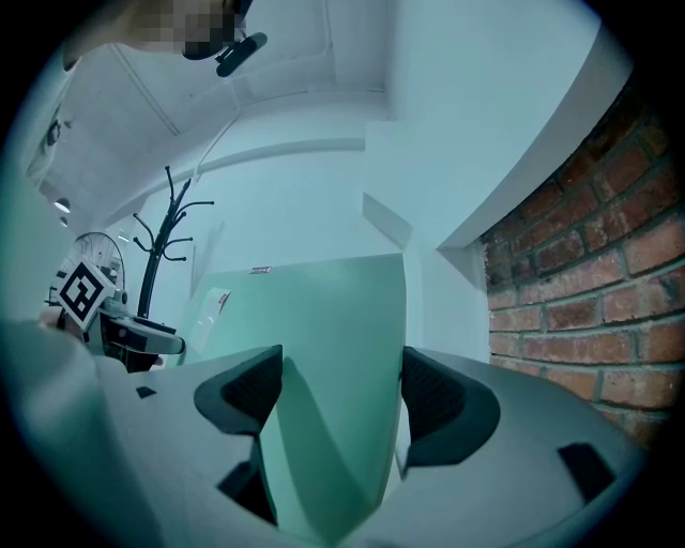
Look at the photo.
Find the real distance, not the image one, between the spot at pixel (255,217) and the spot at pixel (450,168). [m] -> 0.800 m.
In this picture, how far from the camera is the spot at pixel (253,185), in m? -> 0.795 m.
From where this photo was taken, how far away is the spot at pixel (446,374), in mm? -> 52 mm.
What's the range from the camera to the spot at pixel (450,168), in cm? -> 32.1 cm.
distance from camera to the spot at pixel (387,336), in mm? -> 89 mm.
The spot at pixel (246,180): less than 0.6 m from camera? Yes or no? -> No.
